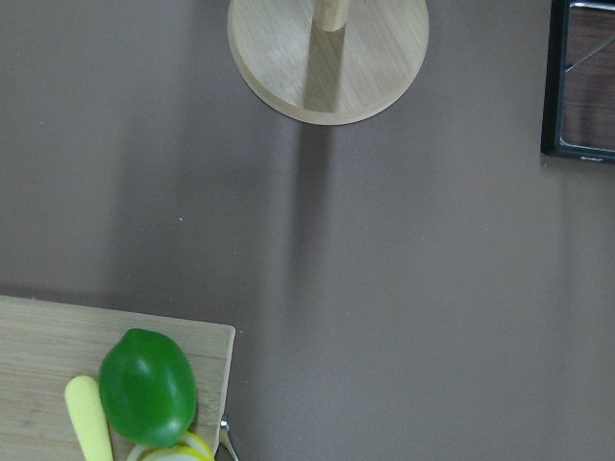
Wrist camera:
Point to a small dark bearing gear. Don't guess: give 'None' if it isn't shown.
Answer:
None
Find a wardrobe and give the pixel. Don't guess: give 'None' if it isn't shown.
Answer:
None
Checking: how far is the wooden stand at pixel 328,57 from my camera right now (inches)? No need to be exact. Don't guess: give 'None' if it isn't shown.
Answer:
13
